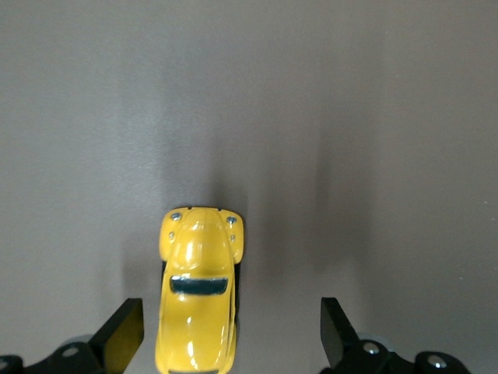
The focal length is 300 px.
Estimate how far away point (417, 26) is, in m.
0.20
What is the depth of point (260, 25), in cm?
18.5
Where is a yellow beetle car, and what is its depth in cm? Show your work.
Location: (201, 239)
Endpoints: (161, 289), (234, 292)
Span in pixels = √((234 − 161)² + (292 − 289)²) = 73 px
Real span ≈ 3.9 cm
Distance from the camera = focal length × real span ÷ span in pixels = 300 × 3.9 ÷ 73 = 16.0 cm
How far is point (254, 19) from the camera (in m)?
0.18
